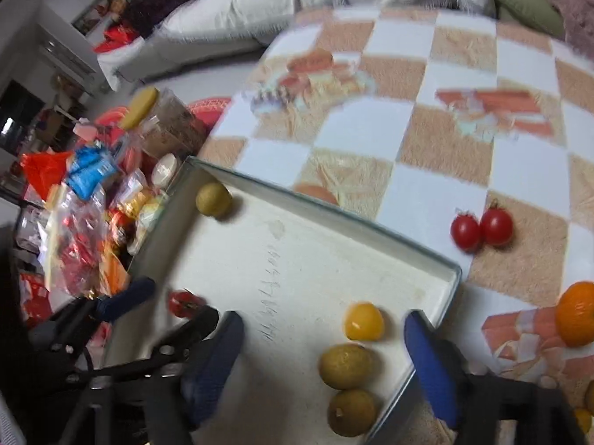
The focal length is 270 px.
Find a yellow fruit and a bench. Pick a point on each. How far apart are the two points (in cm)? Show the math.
Yellow fruit: pixel (364, 322), depth ≈ 13.2 cm
Bench: pixel (440, 157), depth ≈ 16.5 cm
Difference in the image plane ≈ 11.5 cm
Depth difference = 16.5 - 13.2 = 3.3 cm
Straight-line distance = √(difference in the image plane² + depth difference²) = √(11.5² + 3.3²) = 12.0 cm
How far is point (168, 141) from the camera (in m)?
0.459
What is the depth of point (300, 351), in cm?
15.4
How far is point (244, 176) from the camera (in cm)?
16.5
